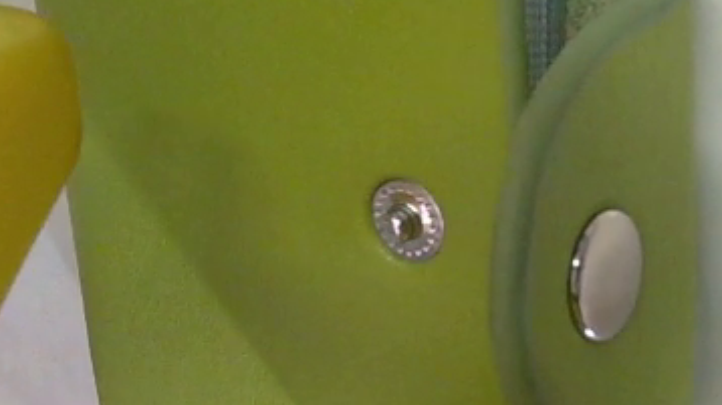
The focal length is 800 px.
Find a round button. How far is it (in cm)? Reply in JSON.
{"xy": [608, 273], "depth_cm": 6.4}
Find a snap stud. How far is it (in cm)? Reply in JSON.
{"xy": [408, 218], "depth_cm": 8.1}
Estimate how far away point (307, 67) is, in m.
0.082
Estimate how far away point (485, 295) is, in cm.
7.9
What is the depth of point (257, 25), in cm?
8.4
